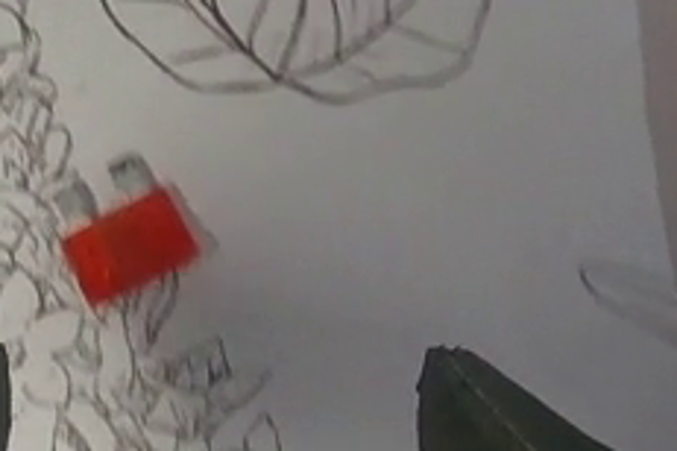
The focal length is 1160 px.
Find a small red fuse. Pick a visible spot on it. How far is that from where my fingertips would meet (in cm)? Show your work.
Where the fingertips would meet: pixel (185, 371), depth ~ 14.9 cm
Small red fuse: pixel (139, 241), depth ~ 18.0 cm
Forward = object depth - fingertip depth = 18.0 - 14.9 = 3.1 cm
Right of the fingertips ~ -0.8 cm
Down from the fingertips ~ -1.6 cm
Straight-line distance = sqrt(forward**2 + right**2 + down**2) = sqrt(3.1**2 + (-0.8)**2 + (-1.6)**2) = 3.6 cm
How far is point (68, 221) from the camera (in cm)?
18.1
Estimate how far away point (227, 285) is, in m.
0.181
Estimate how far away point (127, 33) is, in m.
0.179
